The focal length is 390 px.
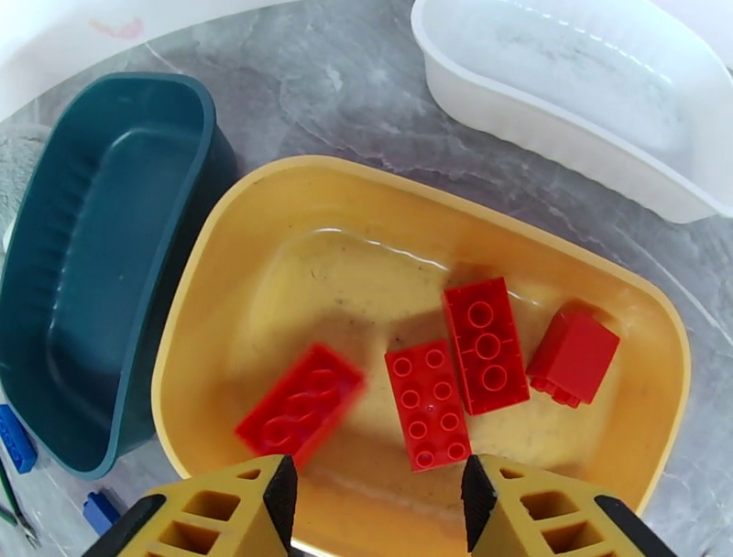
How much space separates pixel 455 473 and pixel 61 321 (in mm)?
305

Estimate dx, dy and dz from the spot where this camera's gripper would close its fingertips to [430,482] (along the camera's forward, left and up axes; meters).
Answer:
(0.105, -0.028, -0.063)

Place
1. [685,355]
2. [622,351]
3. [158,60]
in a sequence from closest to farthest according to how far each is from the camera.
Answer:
[685,355], [622,351], [158,60]

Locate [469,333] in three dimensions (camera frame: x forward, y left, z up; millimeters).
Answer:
(185, -46, -25)

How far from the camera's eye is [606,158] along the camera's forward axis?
17.1cm

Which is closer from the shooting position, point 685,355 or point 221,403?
point 685,355

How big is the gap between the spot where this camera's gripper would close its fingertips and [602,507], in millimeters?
55

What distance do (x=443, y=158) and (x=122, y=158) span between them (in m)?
0.239

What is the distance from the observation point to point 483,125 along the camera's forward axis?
0.679ft

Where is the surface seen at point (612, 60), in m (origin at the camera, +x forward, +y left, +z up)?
(0.221, -0.188, 0.176)

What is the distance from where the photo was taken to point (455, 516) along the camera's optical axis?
0.189m

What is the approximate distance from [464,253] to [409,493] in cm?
13.6

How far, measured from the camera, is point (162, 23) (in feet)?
0.805

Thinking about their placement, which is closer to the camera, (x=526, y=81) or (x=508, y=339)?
(x=508, y=339)

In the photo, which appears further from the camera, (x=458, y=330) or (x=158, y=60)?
(x=158, y=60)

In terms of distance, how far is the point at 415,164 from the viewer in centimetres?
22.3

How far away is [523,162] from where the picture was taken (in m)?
0.218

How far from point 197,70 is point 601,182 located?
0.306 m

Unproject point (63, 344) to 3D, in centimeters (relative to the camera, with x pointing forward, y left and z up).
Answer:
(22.2, 24.7, -5.0)

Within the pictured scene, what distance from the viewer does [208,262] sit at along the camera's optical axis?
0.167 metres

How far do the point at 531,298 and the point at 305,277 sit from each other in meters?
0.126

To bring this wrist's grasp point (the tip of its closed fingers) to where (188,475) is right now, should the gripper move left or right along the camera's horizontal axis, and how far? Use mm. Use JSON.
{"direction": "left", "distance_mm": 87}

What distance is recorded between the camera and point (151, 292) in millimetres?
155

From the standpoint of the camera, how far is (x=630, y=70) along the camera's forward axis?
219 millimetres

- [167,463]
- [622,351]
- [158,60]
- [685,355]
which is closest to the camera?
[685,355]

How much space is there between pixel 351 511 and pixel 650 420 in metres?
0.159

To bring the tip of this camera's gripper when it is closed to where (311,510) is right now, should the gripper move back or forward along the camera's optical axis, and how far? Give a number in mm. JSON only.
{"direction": "forward", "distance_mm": 70}
